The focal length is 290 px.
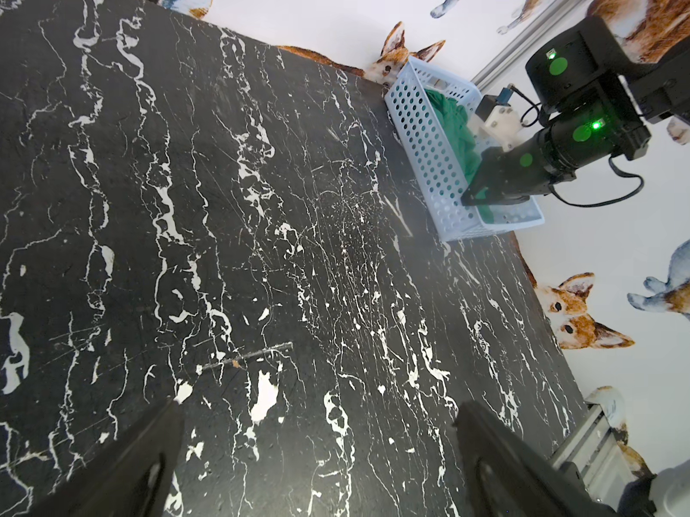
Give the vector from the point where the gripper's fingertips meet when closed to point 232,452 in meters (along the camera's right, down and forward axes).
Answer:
(-0.090, 0.108, 0.148)

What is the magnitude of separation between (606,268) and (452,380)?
445mm

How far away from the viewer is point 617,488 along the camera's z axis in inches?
22.50

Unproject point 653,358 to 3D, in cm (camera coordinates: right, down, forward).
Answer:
(57.0, 17.3, 59.1)

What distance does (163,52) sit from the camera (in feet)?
1.11

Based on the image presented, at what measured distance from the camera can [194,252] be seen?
0.923 ft

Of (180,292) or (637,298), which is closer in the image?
(180,292)

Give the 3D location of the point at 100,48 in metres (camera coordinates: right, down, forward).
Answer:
(-0.272, -0.219, 0.295)

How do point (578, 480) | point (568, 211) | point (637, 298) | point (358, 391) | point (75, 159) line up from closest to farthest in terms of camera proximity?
1. point (75, 159)
2. point (358, 391)
3. point (578, 480)
4. point (637, 298)
5. point (568, 211)

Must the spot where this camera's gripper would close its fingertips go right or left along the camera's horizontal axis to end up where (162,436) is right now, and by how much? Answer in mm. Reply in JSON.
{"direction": "left", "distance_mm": 47}

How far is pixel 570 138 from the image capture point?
0.32 metres

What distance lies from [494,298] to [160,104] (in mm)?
603

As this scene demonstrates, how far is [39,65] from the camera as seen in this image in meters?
0.26

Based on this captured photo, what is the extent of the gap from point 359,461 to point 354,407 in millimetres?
47

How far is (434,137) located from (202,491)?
54.7cm

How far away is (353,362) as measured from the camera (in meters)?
0.34

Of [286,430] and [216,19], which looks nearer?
[286,430]

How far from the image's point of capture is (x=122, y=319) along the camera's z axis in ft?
0.75

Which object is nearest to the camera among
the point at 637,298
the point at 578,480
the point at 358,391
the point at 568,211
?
the point at 358,391

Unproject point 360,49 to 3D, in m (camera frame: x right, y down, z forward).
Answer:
(0.028, -0.379, 0.557)

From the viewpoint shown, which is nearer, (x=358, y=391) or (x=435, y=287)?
(x=358, y=391)

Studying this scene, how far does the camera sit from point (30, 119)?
236 millimetres

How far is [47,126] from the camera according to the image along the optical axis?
0.24m

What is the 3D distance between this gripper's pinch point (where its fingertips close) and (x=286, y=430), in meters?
0.21

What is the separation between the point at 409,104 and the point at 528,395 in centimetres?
52.4

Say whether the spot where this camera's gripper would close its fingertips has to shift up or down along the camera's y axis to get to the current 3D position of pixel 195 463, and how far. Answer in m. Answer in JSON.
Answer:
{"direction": "down", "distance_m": 0.107}

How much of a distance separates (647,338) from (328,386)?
64.4cm
